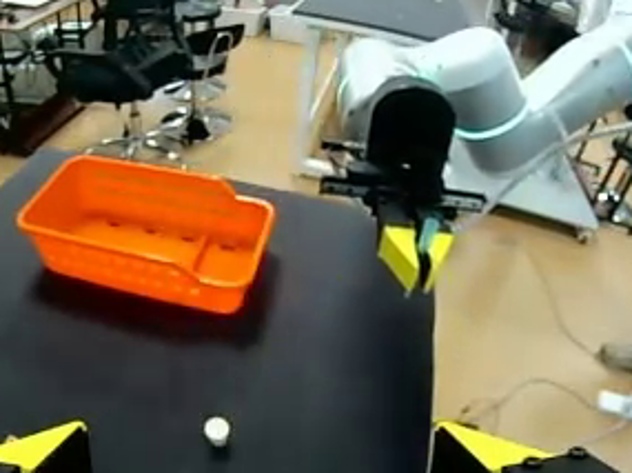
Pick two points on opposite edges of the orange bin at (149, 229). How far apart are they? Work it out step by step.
Real span ≈ 17.2 cm
Edges: (126, 295), (159, 165)
Span in the image = √((159 - 126)² + (295 - 165)²) = 134 px
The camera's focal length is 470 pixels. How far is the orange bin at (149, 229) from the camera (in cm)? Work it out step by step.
Distance = focal length · real span / span in the image = 470 · 17.2 / 134 = 60.3 cm
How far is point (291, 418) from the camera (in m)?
0.461
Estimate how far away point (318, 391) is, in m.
0.484
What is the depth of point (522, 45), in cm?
371.1
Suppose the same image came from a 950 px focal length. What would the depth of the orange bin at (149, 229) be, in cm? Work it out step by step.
Distance = focal length · real span / span in the image = 950 · 17.2 / 134 = 121.9 cm
